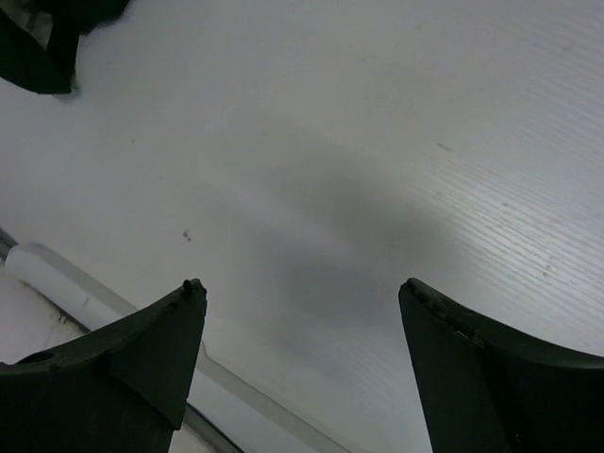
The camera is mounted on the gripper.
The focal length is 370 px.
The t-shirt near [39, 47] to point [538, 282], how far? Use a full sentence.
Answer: The t-shirt near [39, 47] and point [538, 282] sit about 16 in from each other.
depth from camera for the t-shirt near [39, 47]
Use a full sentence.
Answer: In this image, the depth of the t-shirt near [39, 47] is roughly 11 in.
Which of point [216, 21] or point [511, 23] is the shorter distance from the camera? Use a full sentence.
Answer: Out of point [216, 21] and point [511, 23], closest to the camera is point [511, 23].
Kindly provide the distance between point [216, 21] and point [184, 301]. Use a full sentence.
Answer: Point [216, 21] and point [184, 301] are 10 in apart.
